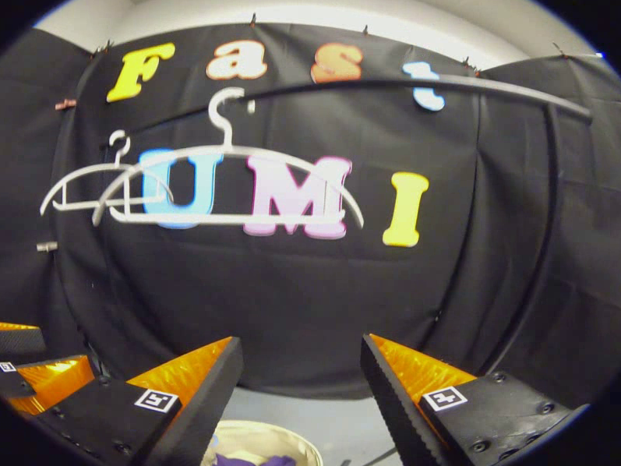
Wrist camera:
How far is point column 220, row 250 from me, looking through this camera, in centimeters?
89.9

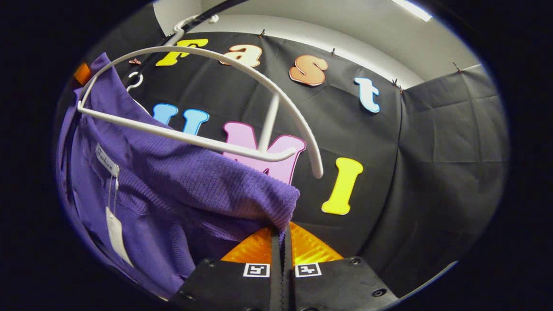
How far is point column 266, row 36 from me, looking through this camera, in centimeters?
74.1

